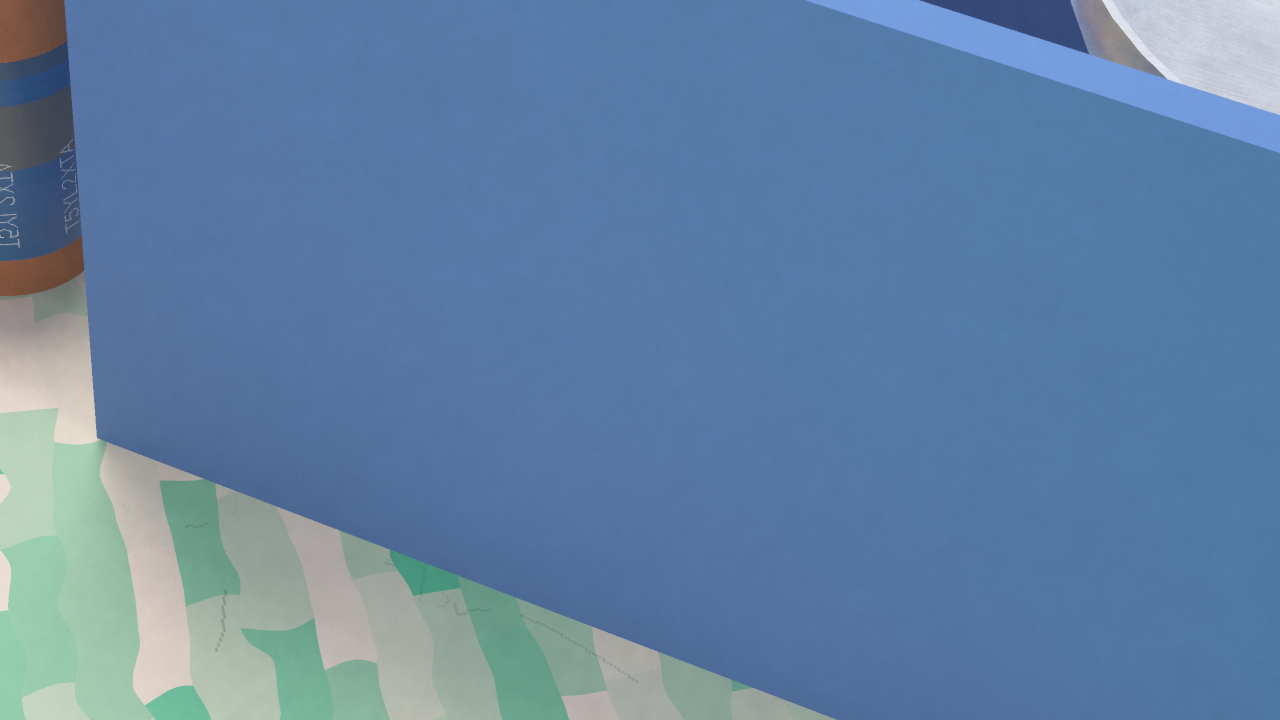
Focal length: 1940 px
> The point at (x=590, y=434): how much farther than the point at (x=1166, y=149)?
4.4 in
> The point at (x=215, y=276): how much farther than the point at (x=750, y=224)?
2.9 in
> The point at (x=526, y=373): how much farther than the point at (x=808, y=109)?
3.2 in
